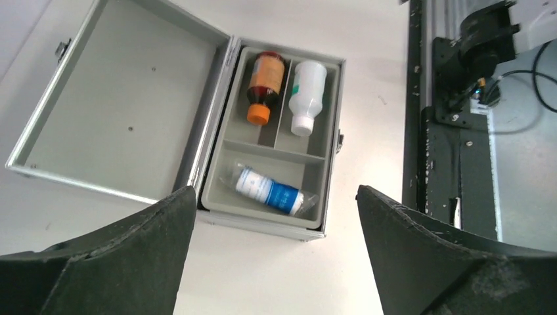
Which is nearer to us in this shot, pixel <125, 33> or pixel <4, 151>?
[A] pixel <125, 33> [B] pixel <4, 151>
A
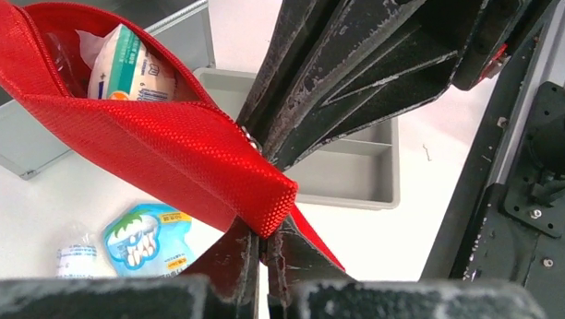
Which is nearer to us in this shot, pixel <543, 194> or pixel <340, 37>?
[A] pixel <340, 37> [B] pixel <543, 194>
A
